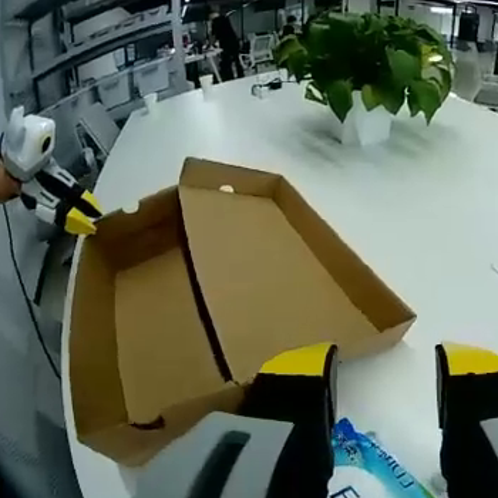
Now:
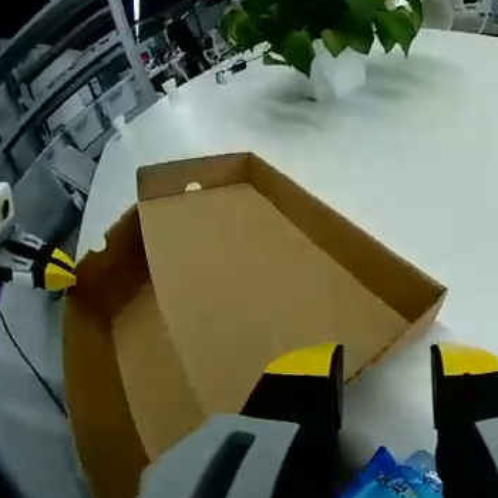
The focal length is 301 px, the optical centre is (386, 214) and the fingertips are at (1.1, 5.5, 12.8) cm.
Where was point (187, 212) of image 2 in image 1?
[221, 208]
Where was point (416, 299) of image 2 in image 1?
[390, 319]
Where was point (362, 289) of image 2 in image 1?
[349, 304]
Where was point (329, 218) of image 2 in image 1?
[337, 245]
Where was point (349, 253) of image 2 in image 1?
[345, 275]
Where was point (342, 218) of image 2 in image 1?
[347, 247]
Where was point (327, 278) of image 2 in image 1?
[325, 289]
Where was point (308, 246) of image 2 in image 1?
[313, 263]
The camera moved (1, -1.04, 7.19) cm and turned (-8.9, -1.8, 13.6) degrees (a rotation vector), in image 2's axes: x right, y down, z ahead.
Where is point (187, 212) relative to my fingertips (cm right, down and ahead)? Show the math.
In image 1: (221, 208)
Lens distortion: too large to triangulate
Estimated depth ≈ 26.2 cm
Right of the camera ≈ -20.6 cm
Down from the camera ≈ -0.1 cm
From the fingertips = (right, down, depth) − fingertips = (-20.6, -0.1, 26.2) − (1.1, 5.5, 12.8) = (-21.7, -5.6, 13.4) cm
Between the fingers? no
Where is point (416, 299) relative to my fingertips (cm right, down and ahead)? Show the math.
In image 1: (390, 319)
Lens distortion: small
Corrected for the turn = (390, 319) rotated by (8.9, 1.8, -13.6) degrees = (417, 265)
Shift in y = 265 − 299 = -34 px
Pixels from centre = 265 − 214 = 51 px
Depth = (focal length × move down − pixels from centre × move ahead) ÷ shift = (301 × (-1.04) − 51 × 7.19) ÷ (-34) = (-313.04 − 366.69) ÷ (-34) = -679.73 ÷ (-34) = 20.0 cm
Right of the camera ≈ 2.1 cm
Down from the camera ≈ 5.9 cm
From the fingertips = (right, down, depth) − fingertips = (2.1, 5.9, 20.0) − (1.1, 5.5, 12.8) = (1.0, 0.4, 7.2) cm
Between the fingers? no
